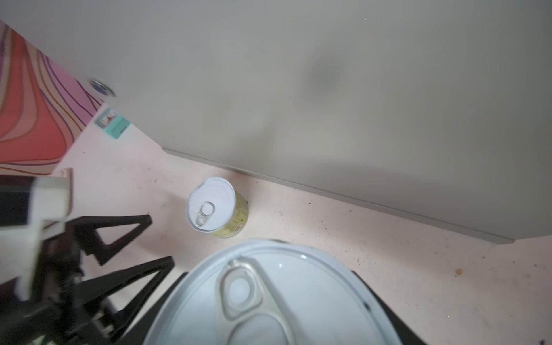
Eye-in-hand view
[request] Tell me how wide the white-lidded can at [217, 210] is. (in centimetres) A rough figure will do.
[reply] approx. 9 cm
